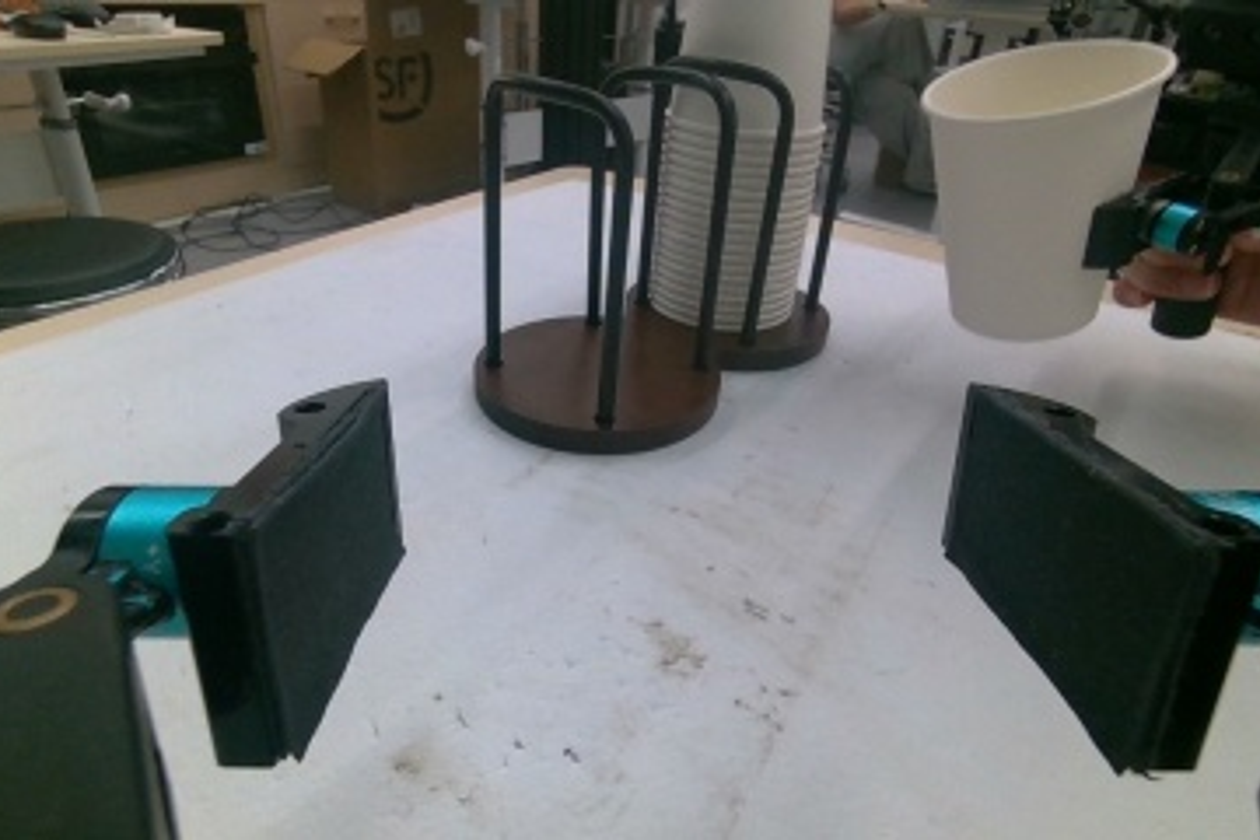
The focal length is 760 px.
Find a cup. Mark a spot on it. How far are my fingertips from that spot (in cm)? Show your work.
Where the fingertips would meet: at (675, 462), depth ~ 11.2 cm
Cup: at (1076, 141), depth ~ 23.9 cm
Ahead = object depth - fingertip depth = 23.9 - 11.2 = 12.7 cm
Right of the fingertips ~ 14.0 cm
Down from the fingertips ~ -9.4 cm
Total distance = sqrt(ahead**2 + right**2 + down**2) = sqrt(12.7**2 + 14.0**2 + (-9.4)**2) = 21.1 cm
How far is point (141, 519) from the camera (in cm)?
7.9
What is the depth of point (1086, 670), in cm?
7.7
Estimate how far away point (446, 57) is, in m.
2.33
